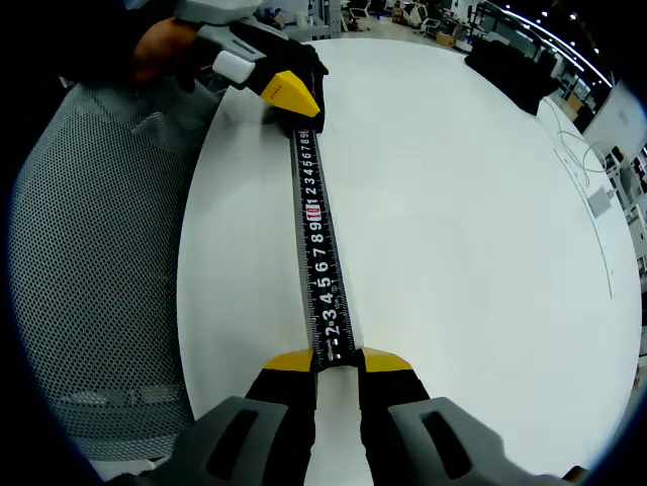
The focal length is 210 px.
(1) Does this frame include the blade?
Solution: yes
